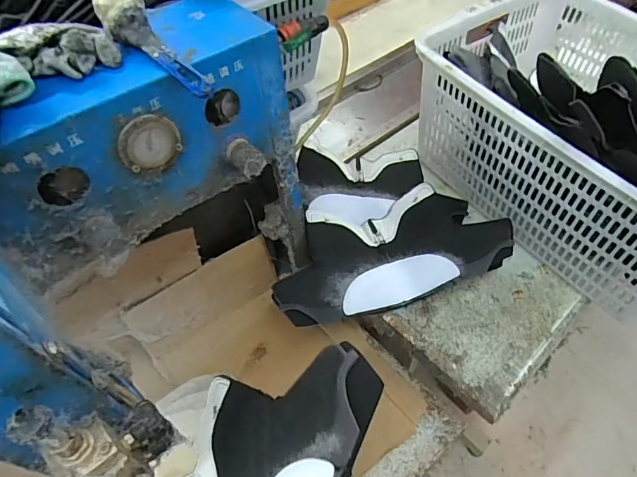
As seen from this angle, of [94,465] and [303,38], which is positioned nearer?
[94,465]

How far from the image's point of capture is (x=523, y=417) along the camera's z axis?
1187 mm

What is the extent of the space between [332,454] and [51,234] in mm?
322

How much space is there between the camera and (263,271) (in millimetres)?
765

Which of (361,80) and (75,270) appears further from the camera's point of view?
(361,80)

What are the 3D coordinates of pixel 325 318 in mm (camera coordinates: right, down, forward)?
(12, 119, 630)

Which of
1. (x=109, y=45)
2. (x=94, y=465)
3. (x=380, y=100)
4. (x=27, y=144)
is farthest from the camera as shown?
(x=380, y=100)

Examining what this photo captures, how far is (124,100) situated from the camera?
1.352ft

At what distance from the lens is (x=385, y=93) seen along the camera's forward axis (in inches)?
41.89

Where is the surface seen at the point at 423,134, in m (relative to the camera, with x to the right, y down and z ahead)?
(0.200, -0.193, 0.815)

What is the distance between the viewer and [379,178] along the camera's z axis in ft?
2.742

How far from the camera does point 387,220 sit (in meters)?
0.745

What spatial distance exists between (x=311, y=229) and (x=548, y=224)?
374mm

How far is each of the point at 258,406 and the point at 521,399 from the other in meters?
1.074

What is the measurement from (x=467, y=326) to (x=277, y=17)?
51.8 cm

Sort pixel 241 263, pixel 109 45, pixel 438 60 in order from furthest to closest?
pixel 241 263, pixel 438 60, pixel 109 45

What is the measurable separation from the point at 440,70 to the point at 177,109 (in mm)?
412

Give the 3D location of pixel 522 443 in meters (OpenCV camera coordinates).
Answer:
(0.596, 0.600, 1.148)

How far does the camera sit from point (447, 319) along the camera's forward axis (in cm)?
65.7

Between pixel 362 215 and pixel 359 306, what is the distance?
0.599 ft

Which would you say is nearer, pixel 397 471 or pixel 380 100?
pixel 397 471

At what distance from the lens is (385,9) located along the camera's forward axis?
1.207 metres

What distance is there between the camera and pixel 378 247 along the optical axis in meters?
0.717
